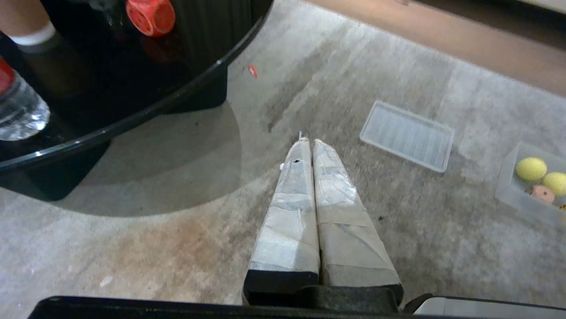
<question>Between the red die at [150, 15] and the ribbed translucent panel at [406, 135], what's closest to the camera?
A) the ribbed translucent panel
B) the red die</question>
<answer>B)</answer>
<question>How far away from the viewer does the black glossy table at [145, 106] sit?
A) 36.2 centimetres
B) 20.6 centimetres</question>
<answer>A)</answer>
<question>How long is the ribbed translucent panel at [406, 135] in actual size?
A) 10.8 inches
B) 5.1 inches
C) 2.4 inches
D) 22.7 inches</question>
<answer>A)</answer>
